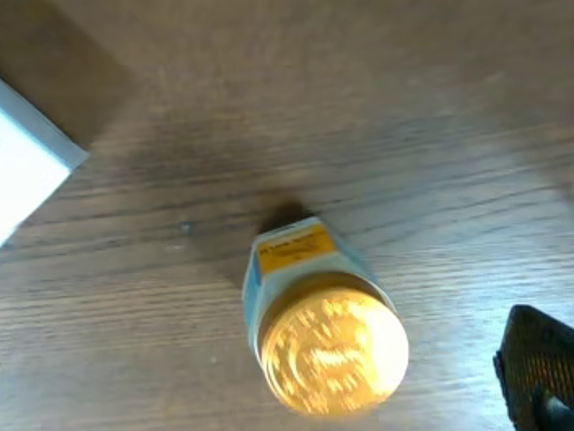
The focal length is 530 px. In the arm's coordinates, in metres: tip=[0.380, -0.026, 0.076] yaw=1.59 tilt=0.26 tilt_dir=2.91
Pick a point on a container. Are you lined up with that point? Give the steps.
Container: at (322, 322)
Spot straight below the gripper: (231, 197)
Gap right in the image ≈ 0.022 m
Gap up in the image ≈ -0.018 m
Image right, in the arm's axes = (cos(yaw), sin(yaw)) = (cos(1.59), sin(1.59)) = (-0.019, 1.000)
Image up, in the arm's axes = (-sin(yaw), cos(yaw)) = (-1.000, -0.019)
Move = gap right * image right + gap up * image up = 0.022 * (-0.019, 1.000) + (-0.018) * (-1.000, -0.019) = (0.018, 0.022) m
Target = tip + move = (0.380, -0.026) + (0.018, 0.022) = (0.398, -0.004) m
Distance to move = sqrt(0.018^2 + 0.022^2) = 0.028 m
Lined up (within 0.02 m)? 0.028 >= 0.02, so no
